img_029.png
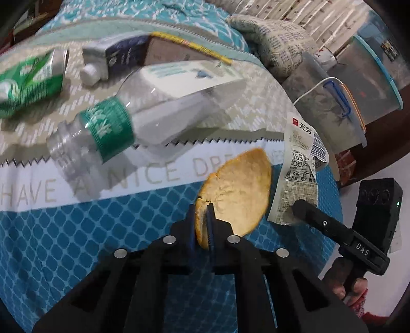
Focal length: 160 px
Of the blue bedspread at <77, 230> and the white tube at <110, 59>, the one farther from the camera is the white tube.
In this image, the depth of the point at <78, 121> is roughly 69 mm.
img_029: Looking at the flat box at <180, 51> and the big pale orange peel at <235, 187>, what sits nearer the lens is the big pale orange peel.
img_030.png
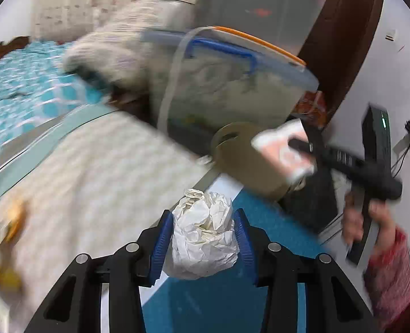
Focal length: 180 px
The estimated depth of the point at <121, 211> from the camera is 219 mm.
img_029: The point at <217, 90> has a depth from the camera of 132 mm.
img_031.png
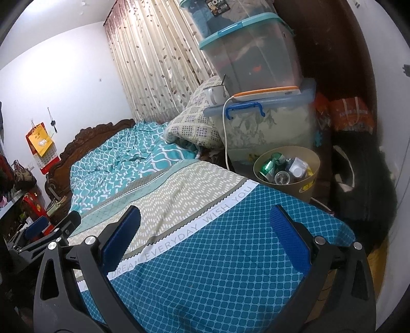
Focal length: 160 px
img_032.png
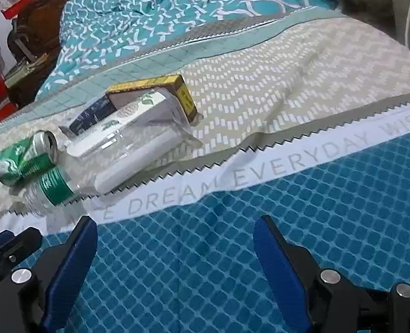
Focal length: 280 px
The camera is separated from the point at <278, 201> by 226 mm.
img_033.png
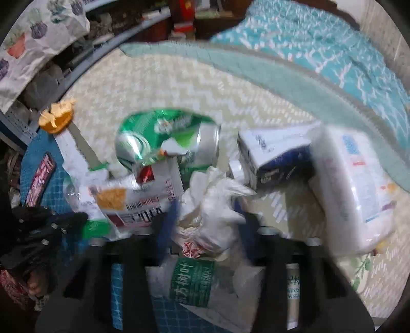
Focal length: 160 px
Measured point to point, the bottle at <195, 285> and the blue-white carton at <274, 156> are 117 mm apart.
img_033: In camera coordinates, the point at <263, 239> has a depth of 74 mm.
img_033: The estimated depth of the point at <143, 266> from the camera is 54 mm.
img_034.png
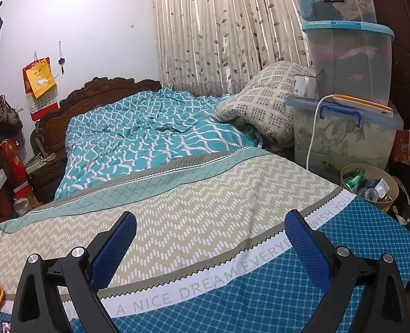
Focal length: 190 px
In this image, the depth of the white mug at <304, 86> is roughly 530 mm.
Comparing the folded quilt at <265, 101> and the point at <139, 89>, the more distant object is the point at <139, 89>.
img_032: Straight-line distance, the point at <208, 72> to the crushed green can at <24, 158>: 319 mm.
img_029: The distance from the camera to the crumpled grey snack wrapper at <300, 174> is 141 mm.
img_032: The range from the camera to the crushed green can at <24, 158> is 337 mm.
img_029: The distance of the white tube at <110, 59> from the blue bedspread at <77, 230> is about 173 mm.
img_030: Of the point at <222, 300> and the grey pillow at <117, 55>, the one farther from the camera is the grey pillow at <117, 55>.
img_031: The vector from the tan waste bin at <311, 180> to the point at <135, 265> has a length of 473 mm.
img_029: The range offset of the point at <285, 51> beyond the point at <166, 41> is 302 mm.
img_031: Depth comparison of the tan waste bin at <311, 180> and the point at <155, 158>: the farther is the point at <155, 158>.
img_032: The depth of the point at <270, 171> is 251 mm.
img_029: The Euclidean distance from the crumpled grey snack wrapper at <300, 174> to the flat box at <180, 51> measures 209 mm.
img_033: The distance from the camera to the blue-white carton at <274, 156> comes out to 126 mm.
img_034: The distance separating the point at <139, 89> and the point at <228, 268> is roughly 2308 mm.
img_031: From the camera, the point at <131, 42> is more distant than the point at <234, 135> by 848 mm.
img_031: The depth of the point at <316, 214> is 232 mm.
